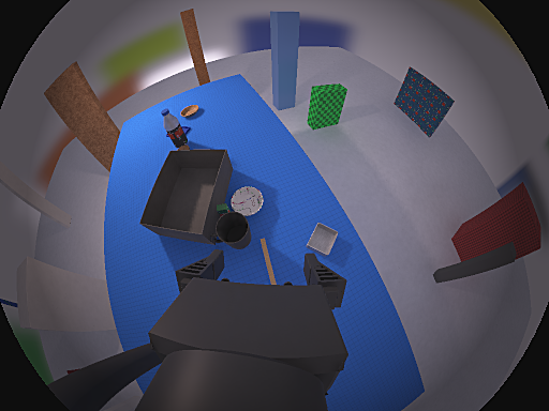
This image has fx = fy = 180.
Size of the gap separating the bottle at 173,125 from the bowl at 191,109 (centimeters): 15
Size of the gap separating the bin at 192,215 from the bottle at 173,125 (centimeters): 10
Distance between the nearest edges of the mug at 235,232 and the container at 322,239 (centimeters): 15
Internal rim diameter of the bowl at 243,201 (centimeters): 9
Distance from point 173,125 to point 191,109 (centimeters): 31
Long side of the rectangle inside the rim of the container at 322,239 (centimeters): 7
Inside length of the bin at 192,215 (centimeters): 26
